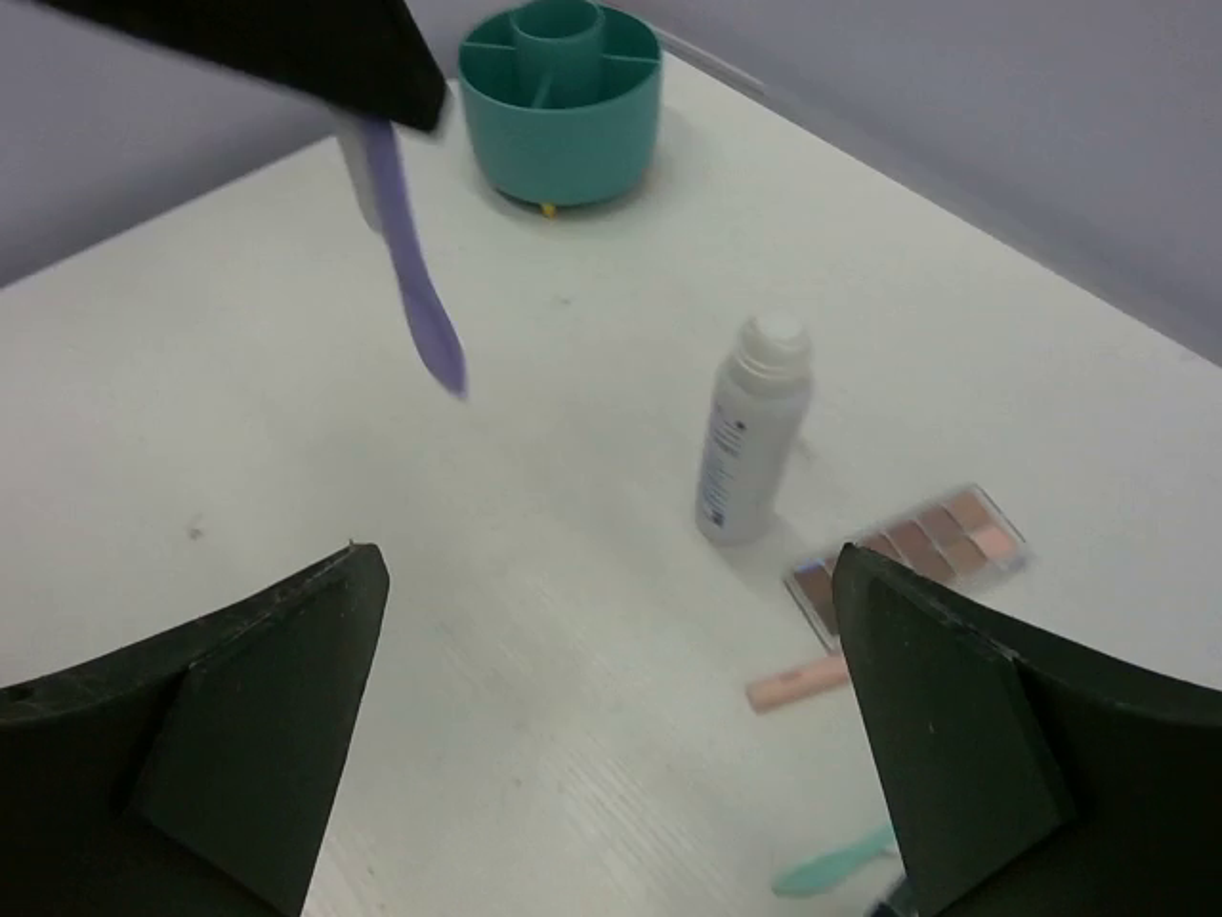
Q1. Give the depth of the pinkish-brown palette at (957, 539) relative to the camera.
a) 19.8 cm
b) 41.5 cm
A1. b)

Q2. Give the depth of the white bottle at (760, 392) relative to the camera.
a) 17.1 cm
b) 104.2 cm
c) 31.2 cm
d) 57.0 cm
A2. c)

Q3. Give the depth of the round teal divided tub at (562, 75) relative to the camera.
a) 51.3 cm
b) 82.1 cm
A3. a)

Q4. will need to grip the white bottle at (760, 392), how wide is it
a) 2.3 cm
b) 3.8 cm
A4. b)

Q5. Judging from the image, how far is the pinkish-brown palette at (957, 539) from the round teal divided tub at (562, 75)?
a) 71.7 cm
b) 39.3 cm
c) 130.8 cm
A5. b)

